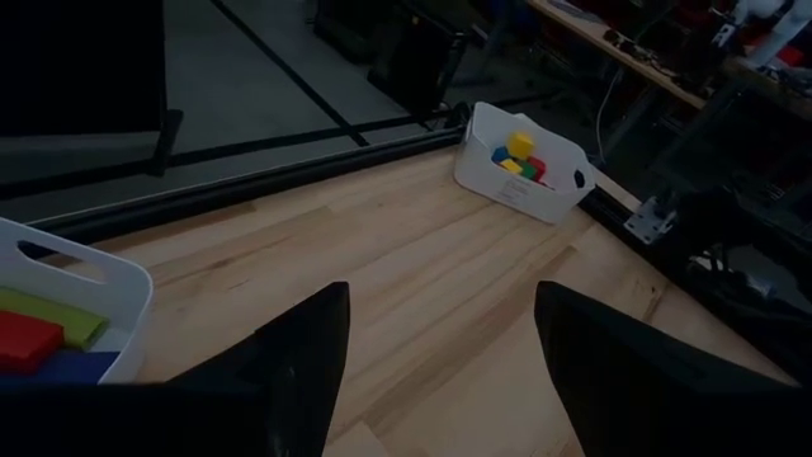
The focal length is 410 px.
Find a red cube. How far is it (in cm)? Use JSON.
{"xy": [32, 337], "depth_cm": 25.9}
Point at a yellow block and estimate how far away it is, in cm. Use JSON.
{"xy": [520, 141], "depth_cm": 66.0}
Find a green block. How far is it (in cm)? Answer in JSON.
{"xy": [83, 324], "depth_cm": 28.2}
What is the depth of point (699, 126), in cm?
216.6
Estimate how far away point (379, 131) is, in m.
2.280
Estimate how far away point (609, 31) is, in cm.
262.7
